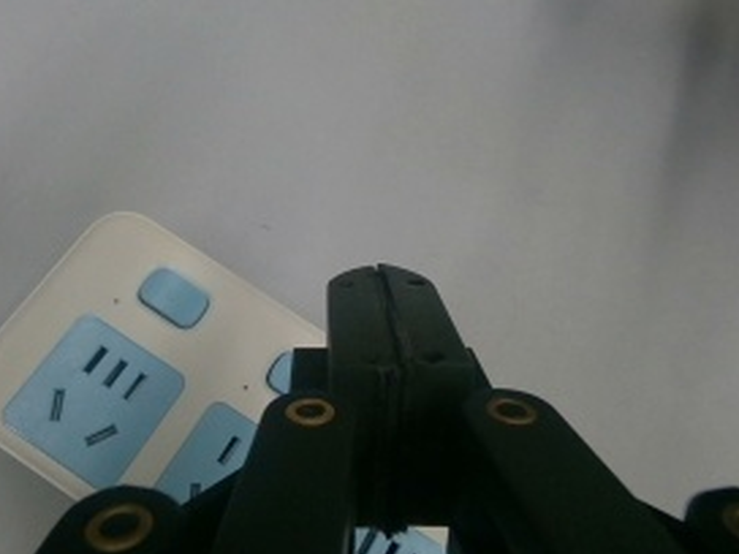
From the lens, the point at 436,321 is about 8.6 centimetres away.
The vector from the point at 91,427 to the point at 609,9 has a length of 26.9 centimetres.
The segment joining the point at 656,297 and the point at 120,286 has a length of 18.8 centimetres.
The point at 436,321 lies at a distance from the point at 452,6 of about 20.7 centimetres.
